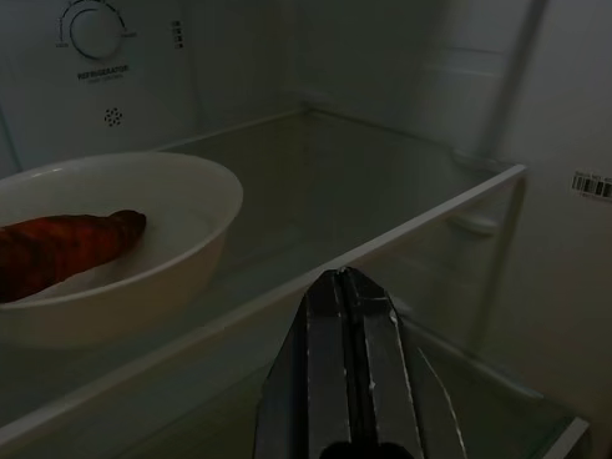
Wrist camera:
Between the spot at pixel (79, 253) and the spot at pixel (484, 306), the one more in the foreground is the spot at pixel (79, 253).
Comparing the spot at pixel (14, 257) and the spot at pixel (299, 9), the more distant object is the spot at pixel (299, 9).
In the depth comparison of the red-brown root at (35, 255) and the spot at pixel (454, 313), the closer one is the red-brown root at (35, 255).
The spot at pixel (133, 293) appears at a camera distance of 21 cm.
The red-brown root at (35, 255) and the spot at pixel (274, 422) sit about 17 cm from each other.
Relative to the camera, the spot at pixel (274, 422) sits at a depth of 7 cm.
